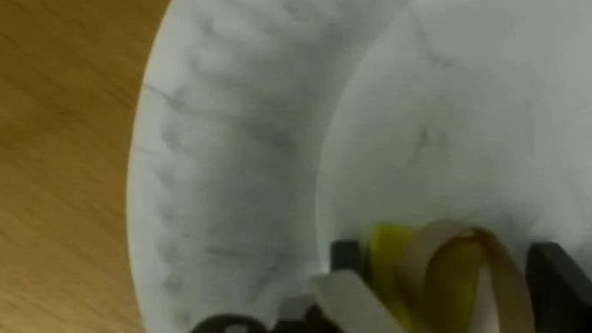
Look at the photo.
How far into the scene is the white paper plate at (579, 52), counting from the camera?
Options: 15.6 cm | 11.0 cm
15.6 cm
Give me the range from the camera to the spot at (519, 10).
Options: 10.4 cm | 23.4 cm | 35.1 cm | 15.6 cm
15.6 cm
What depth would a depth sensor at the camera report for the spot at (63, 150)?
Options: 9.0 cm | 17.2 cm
17.2 cm
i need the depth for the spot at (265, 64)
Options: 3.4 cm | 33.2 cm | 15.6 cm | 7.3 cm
15.6 cm
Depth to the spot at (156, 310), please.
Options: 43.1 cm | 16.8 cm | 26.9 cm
16.8 cm
